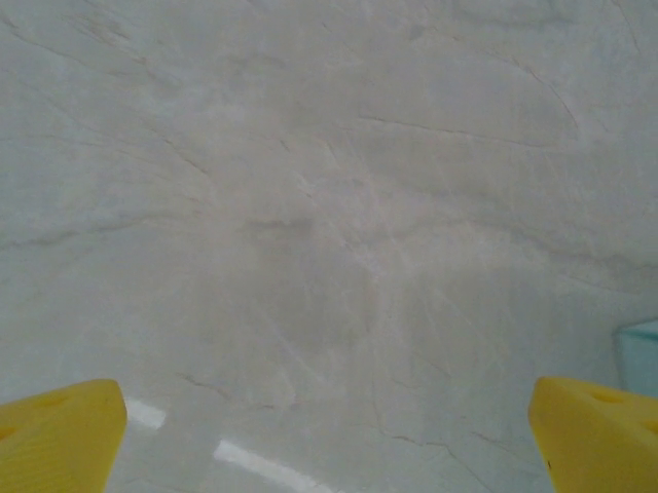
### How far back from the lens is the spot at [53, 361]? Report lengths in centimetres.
19 cm.

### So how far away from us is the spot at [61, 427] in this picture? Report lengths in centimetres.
7 cm.

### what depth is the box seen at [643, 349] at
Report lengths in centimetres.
22 cm.

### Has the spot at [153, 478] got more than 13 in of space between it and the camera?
No.

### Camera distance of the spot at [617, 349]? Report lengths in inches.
9 in.

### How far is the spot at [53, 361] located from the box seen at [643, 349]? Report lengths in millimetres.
306 mm.

